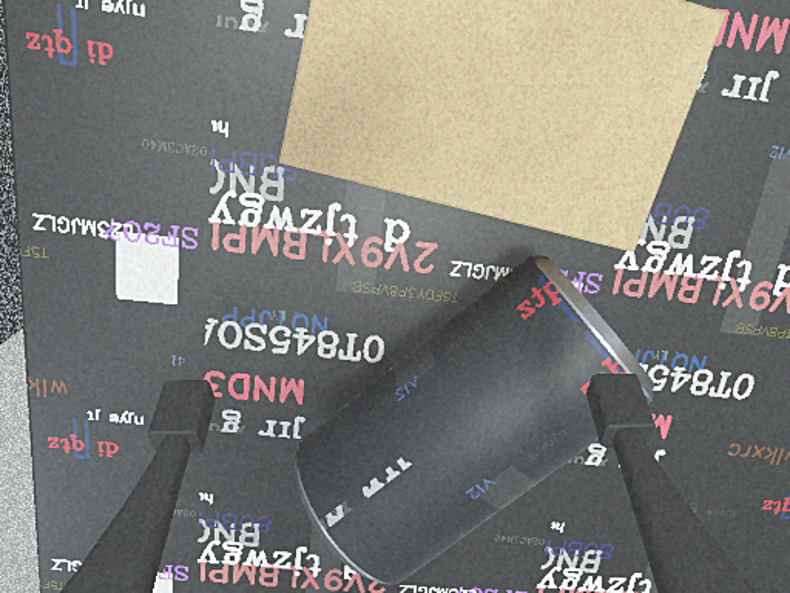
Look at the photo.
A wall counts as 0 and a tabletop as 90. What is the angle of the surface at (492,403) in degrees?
63 deg
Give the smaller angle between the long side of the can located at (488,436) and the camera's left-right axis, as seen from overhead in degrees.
41 deg
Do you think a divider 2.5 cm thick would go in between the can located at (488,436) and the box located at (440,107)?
No
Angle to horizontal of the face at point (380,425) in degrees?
58 deg
